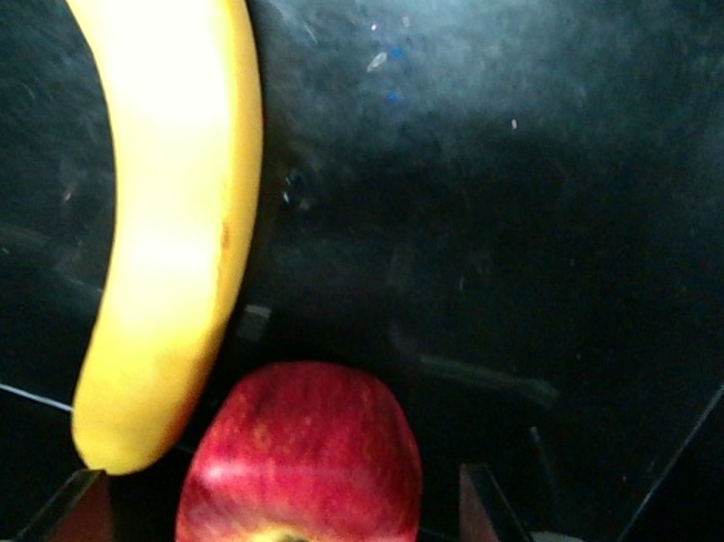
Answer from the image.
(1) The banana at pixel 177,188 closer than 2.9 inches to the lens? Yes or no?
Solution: No.
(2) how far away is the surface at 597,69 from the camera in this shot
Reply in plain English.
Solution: Along the camera's viewing axis, the surface at 597,69 is 15.9 centimeters out.
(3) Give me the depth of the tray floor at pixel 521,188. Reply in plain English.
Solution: The tray floor at pixel 521,188 lies at roughly 17.3 centimeters from the camera.
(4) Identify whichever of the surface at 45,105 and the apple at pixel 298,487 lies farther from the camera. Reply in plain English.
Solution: Looking at the surface at 45,105 and the apple at pixel 298,487, the one further back is the surface at 45,105.
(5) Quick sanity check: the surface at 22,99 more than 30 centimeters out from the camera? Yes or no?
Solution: No.
